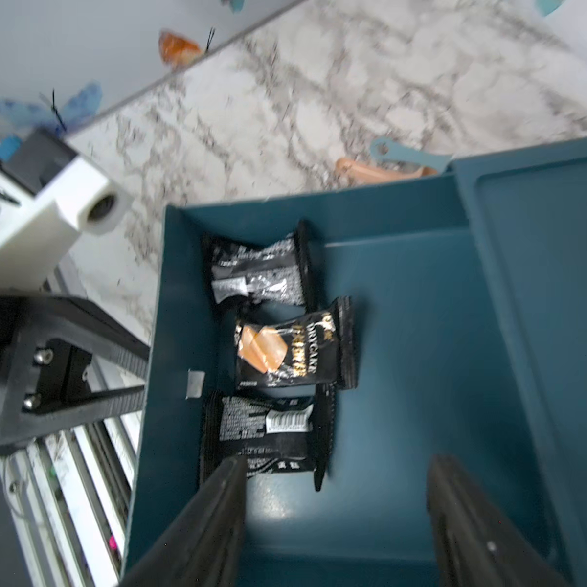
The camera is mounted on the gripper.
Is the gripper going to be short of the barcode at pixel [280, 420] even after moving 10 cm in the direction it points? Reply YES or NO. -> NO.
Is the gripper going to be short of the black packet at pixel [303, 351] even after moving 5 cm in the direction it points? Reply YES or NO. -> YES.
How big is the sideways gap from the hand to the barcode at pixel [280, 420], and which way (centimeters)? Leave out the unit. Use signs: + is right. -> -3.0
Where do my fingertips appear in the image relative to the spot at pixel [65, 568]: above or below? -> Above.
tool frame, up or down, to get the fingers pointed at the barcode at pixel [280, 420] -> down
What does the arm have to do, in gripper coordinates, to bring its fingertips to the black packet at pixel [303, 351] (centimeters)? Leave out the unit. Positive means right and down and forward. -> -1.7, 2.9, 9.8
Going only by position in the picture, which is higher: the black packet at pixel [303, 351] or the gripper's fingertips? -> The black packet at pixel [303, 351].
